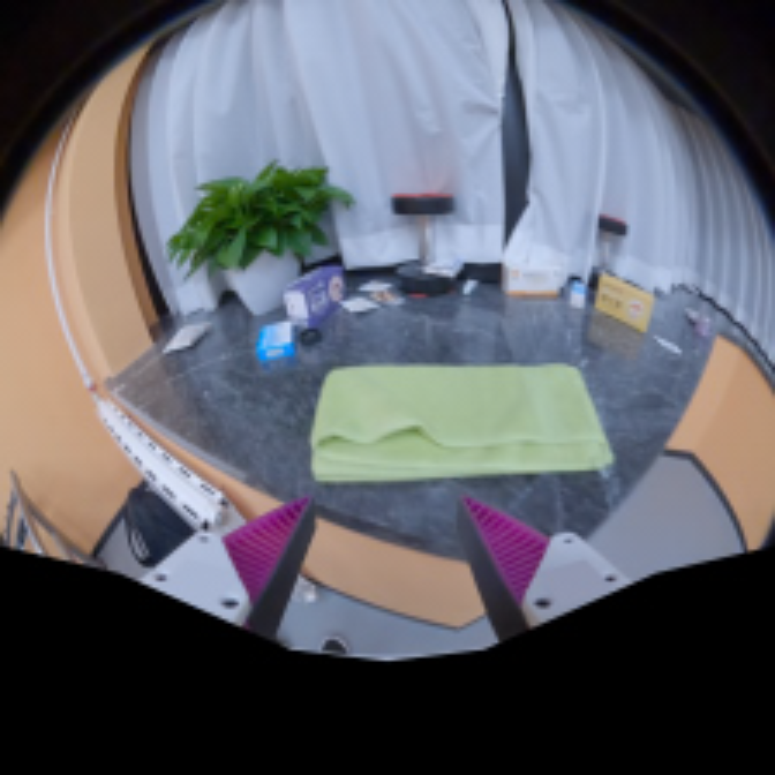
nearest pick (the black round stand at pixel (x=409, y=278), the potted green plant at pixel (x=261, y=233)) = the potted green plant
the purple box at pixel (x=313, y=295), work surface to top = 96mm
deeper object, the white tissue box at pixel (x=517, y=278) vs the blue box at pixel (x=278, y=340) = the white tissue box
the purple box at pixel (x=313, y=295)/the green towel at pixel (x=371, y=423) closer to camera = the green towel
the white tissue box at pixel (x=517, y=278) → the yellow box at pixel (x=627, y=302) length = 324mm
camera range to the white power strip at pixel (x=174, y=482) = 466mm
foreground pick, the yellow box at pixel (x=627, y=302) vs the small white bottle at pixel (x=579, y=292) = the yellow box
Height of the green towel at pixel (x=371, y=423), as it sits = 44mm
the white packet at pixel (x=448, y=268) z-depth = 716mm
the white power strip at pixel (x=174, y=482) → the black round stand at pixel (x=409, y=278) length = 725mm
